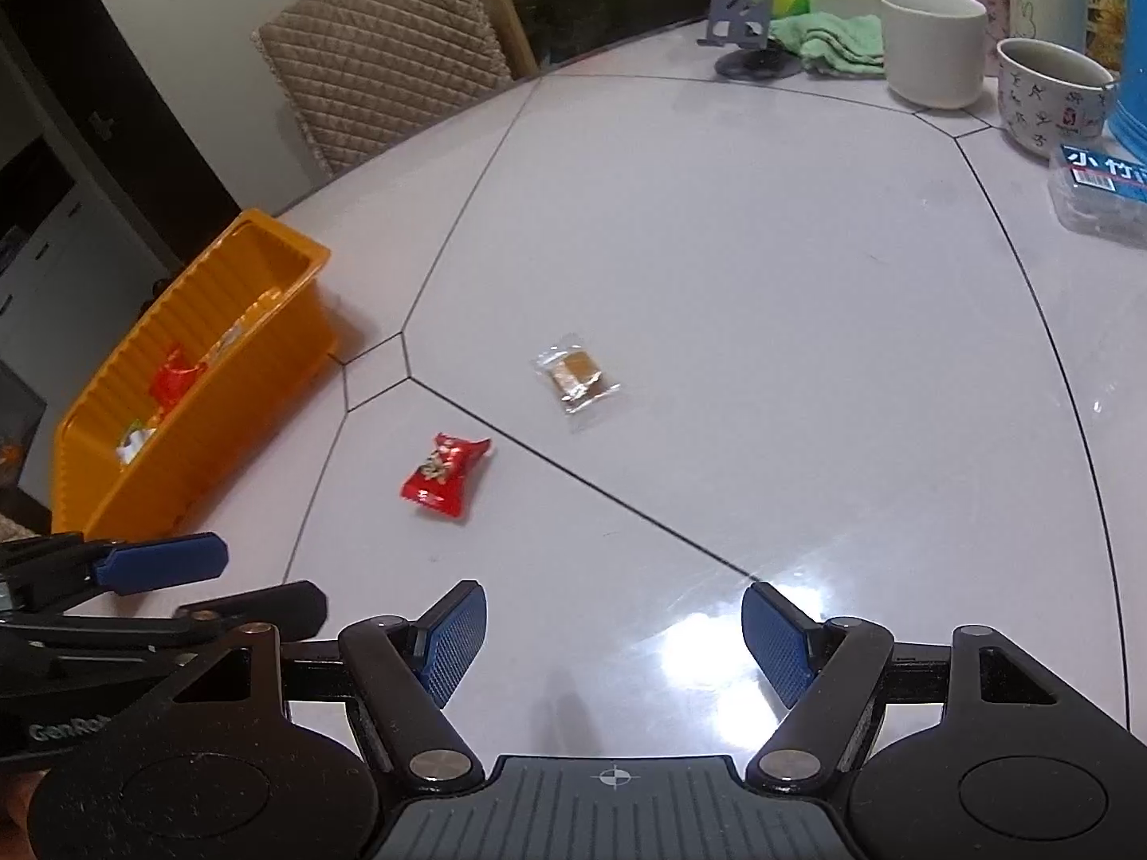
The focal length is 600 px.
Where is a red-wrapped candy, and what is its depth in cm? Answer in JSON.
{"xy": [442, 475], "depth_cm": 26.0}
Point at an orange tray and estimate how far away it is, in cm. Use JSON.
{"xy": [218, 410], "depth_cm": 30.7}
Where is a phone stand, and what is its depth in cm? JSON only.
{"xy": [748, 19], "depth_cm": 39.4}
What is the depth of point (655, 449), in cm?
26.0
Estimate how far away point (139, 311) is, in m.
2.201
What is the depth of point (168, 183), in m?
2.168
